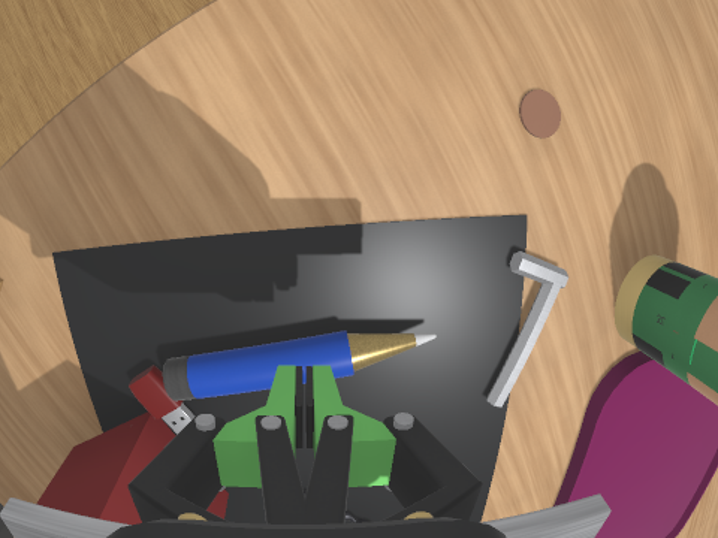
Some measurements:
Q: Work out where to send the fingers, relative to themselves, to reach the coin @ (540, 114).
Options: right: 10 cm, up: 9 cm and forward: 6 cm | left: 10 cm, down: 9 cm and forward: 6 cm | right: 10 cm, down: 9 cm and forward: 6 cm | left: 10 cm, up: 9 cm and forward: 6 cm
A: right: 10 cm, up: 9 cm and forward: 6 cm
Q: Work out where to send the fingers, relative to themselves, to reach the spot at pixel (258, 59).
Options: left: 2 cm, up: 10 cm and forward: 6 cm | left: 2 cm, down: 10 cm and forward: 6 cm
A: left: 2 cm, up: 10 cm and forward: 6 cm
Q: Work out where to send the fingers, relative to themselves, to reach the USB stick @ (159, 401).
Options: right: 6 cm, down: 4 cm and forward: 4 cm | left: 6 cm, up: 4 cm and forward: 4 cm | left: 6 cm, down: 4 cm and forward: 4 cm | right: 6 cm, up: 4 cm and forward: 4 cm
A: left: 6 cm, down: 4 cm and forward: 4 cm
Q: Work out where to send the fingers, relative to themselves, to reach the box @ (111, 471).
Options: left: 8 cm, down: 5 cm and forward: 1 cm | left: 8 cm, up: 5 cm and forward: 1 cm | right: 8 cm, up: 5 cm and forward: 1 cm | right: 8 cm, down: 5 cm and forward: 1 cm
A: left: 8 cm, down: 5 cm and forward: 1 cm
Q: Work out where to send the fingers, relative to themselves, to reach the bottle @ (712, 339).
Options: right: 16 cm, up: 1 cm and back: 1 cm | left: 16 cm, up: 1 cm and back: 1 cm
A: right: 16 cm, up: 1 cm and back: 1 cm
Q: Work out where to send the fingers, relative to themselves, to reach the tray @ (646, 450).
Options: left: 24 cm, up: 11 cm and forward: 5 cm | right: 24 cm, up: 11 cm and forward: 5 cm | left: 24 cm, down: 11 cm and forward: 5 cm | right: 24 cm, down: 11 cm and forward: 5 cm
A: right: 24 cm, down: 11 cm and forward: 5 cm
Q: Looking down the gripper's axis, how far ahead of the tips is the hex key @ (531, 322)?
Options: 2 cm | 5 cm
A: 5 cm
